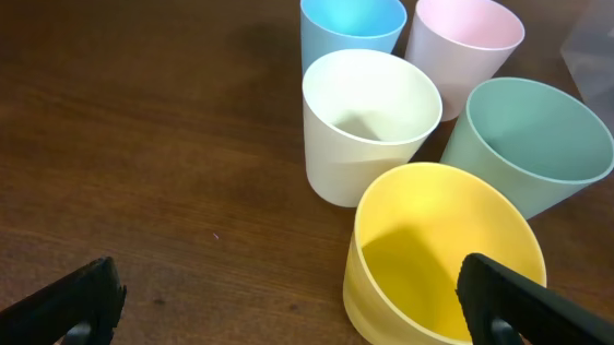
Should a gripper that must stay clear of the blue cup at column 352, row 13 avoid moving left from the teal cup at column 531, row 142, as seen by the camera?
Yes

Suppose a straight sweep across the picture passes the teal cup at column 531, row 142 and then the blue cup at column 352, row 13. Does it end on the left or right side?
Left

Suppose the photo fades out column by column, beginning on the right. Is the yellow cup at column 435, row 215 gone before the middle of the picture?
Yes

